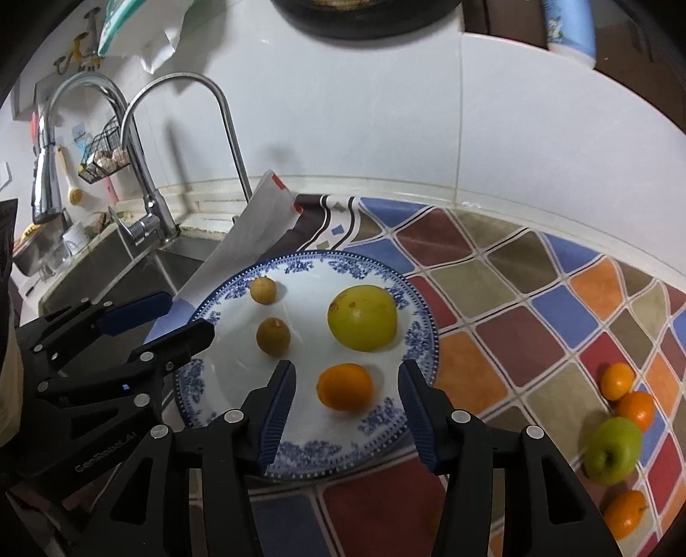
whether point (528,486) is farther from the viewer than point (424,337)
Reply YES or NO.

NO.

Is it point (375,308) or point (211,159) that's farther from the camera?

I'd go with point (211,159).

i need the depth for point (255,100)

Somewhere near 10.8 in.

Could you figure out which of point (315,509) and point (410,187) is farther away?

Point (410,187) is further away.

Please compute the straight-line distance between point (375,308) and point (424,337).

~2.0 in

